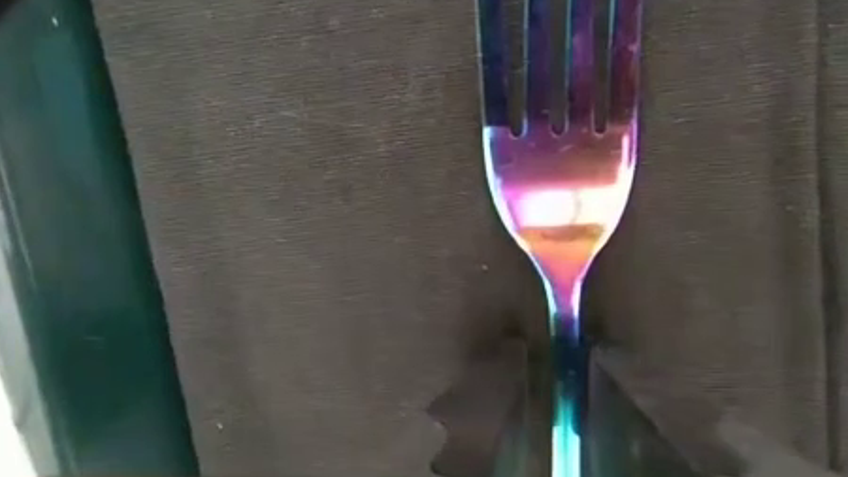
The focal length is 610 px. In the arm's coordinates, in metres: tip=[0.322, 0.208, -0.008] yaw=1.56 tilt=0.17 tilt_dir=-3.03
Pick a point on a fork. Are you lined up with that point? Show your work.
Fork: pixel (558, 168)
Going straight down, the gripper lands at: (558, 364)
Error right in the image ≈ 0.000 m
Error up in the image ≈ 0.035 m
Image right, in the arm's axes = (cos(yaw), sin(yaw)) = (cos(1.56), sin(1.56)) = (0.011, 1.000)
Image up, in the arm's axes = (-sin(yaw), cos(yaw)) = (-1.000, 0.011)
Move = error right · image right + error up · image up = 0.000 · (0.011, 1.000) + 0.035 · (-1.000, 0.011) = (-0.035, 0.000) m
Goal = tip + move = (0.322, 0.208) + (-0.035, 0.000) = (0.287, 0.208) m
Distance to move = √((-0.035)² + 0.000²) = 0.035 m
Lined up (within 0.02 m)? 0.035 ≥ 0.02, so no
